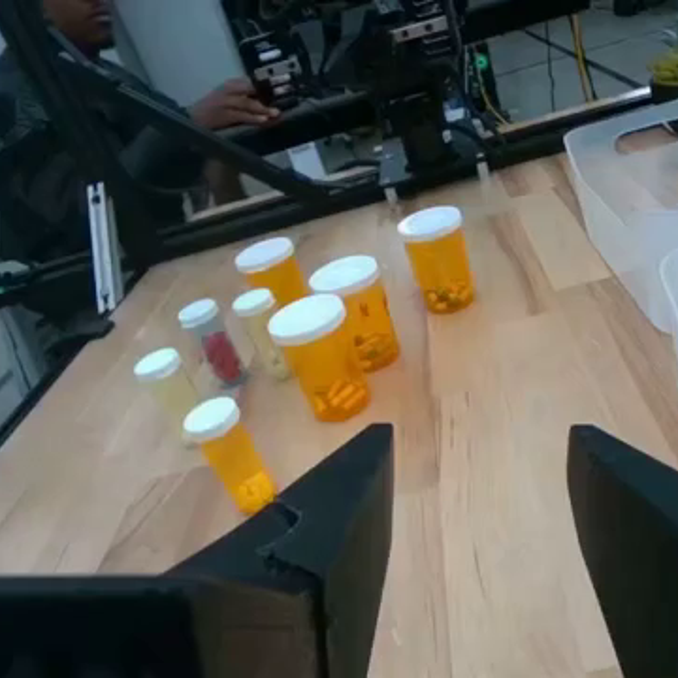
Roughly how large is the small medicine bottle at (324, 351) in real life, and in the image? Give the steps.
Real size ≈ 7.4 cm
Edges: (297, 302), (357, 411)
Apparent size = sqrt((357 - 297)^2 + (411 - 302)^2) = 124 px
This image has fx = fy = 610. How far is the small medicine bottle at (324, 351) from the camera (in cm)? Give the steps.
Depth = focal length * real size / apparent size = 610 * 7.4 / 124 = 36.4 cm
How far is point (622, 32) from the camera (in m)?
5.506
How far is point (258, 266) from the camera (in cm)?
45.1
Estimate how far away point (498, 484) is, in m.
0.296
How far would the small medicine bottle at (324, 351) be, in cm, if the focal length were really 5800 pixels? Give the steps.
Depth = focal length * real size / apparent size = 5800 * 7.4 / 124 = 346.1 cm
